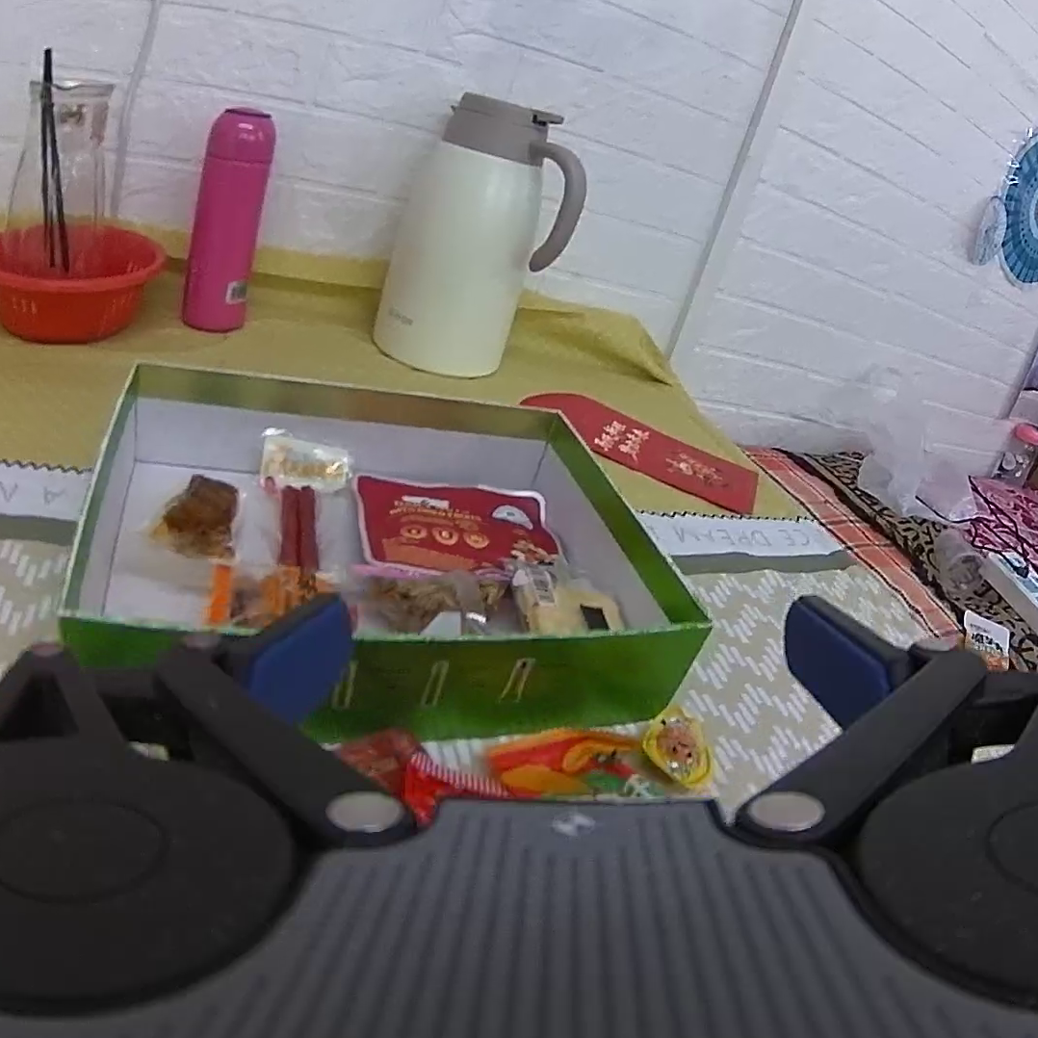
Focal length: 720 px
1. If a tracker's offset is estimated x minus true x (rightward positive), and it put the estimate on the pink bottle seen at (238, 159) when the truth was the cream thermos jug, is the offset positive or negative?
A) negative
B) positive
A)
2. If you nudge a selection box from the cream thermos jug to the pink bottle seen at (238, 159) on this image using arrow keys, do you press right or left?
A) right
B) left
B)
